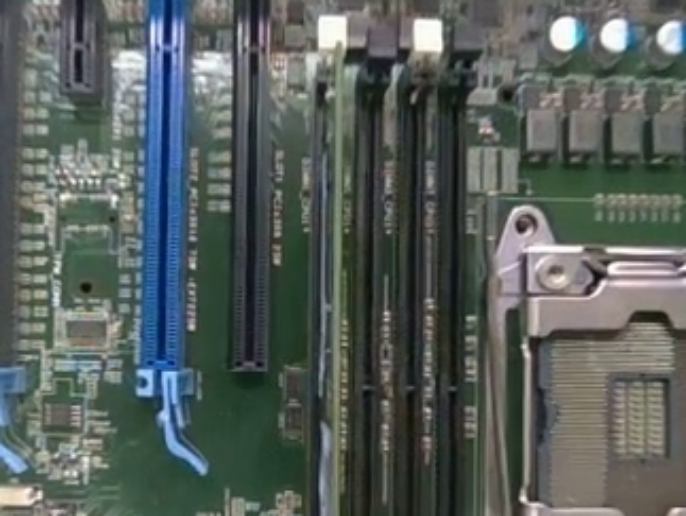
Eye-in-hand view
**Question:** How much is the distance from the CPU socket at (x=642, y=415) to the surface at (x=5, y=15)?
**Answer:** Best guess: 17.9 cm.

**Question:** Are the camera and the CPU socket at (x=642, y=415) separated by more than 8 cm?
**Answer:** yes

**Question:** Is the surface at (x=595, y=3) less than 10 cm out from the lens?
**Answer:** no

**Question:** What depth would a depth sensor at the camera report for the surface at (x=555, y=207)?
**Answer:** I'd say 21.1 cm.

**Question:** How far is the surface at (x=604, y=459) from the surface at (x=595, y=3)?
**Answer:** The distance is about 11.3 cm.

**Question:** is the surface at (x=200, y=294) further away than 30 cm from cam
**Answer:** no

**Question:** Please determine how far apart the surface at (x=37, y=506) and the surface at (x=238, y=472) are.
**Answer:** It comes to 4.9 cm.

